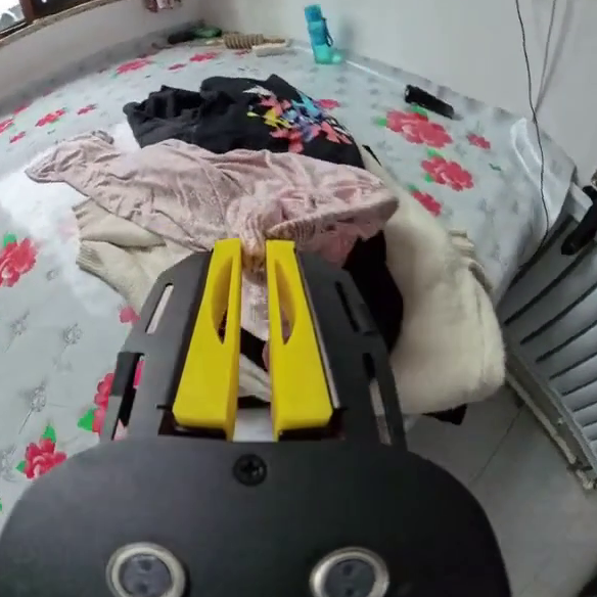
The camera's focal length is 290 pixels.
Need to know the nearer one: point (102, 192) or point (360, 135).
Point (102, 192)
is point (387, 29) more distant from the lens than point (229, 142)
Yes
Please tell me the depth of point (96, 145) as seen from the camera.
0.551 metres
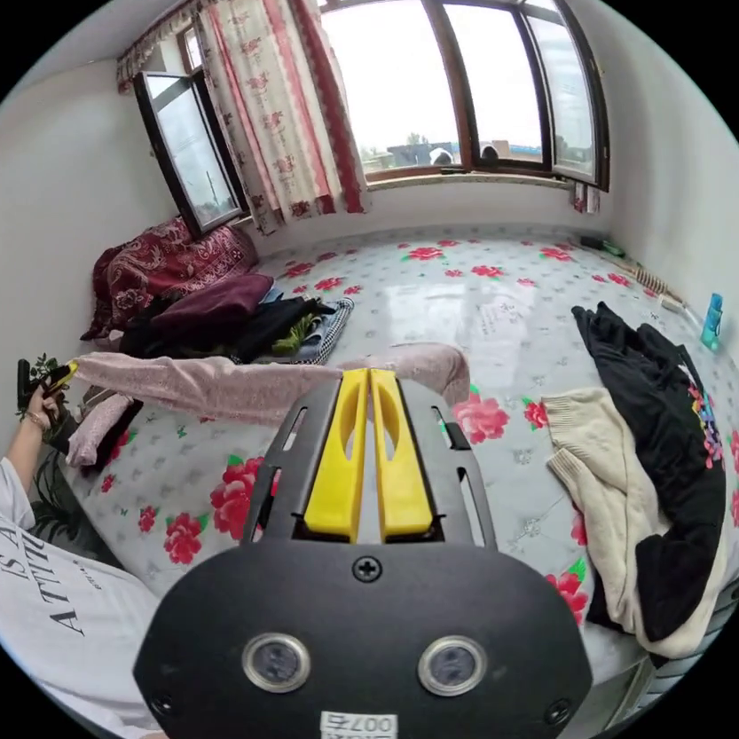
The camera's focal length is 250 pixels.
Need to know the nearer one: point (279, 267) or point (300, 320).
Point (300, 320)
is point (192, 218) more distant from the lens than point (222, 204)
No
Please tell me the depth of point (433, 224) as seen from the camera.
1.375 metres
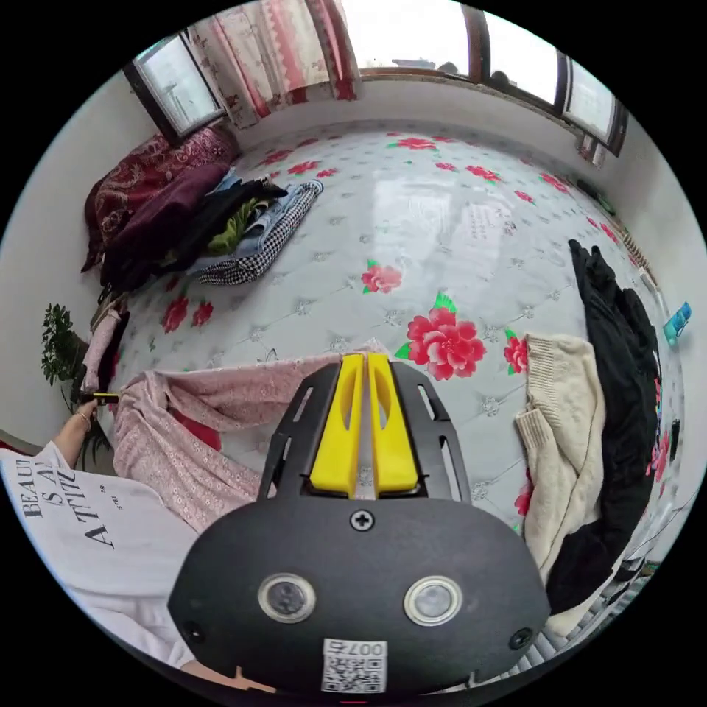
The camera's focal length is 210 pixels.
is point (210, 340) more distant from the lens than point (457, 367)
Yes
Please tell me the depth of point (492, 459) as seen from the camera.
0.263 metres
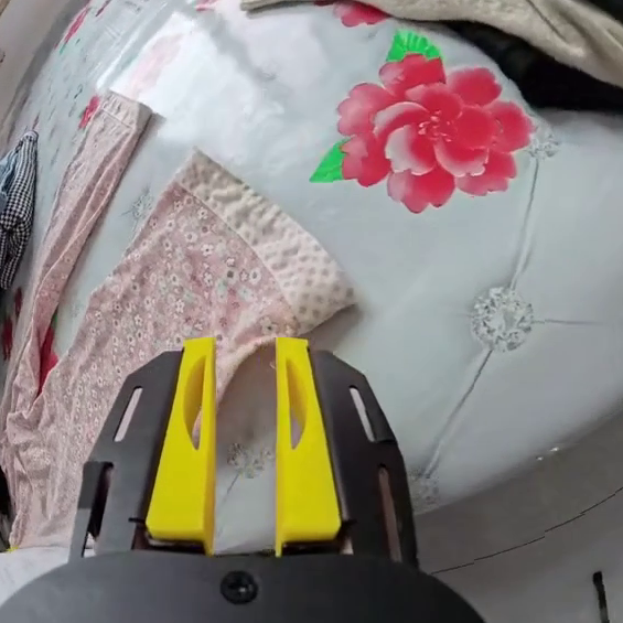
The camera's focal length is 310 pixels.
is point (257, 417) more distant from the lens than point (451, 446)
Yes
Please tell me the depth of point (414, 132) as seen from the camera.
0.181 metres
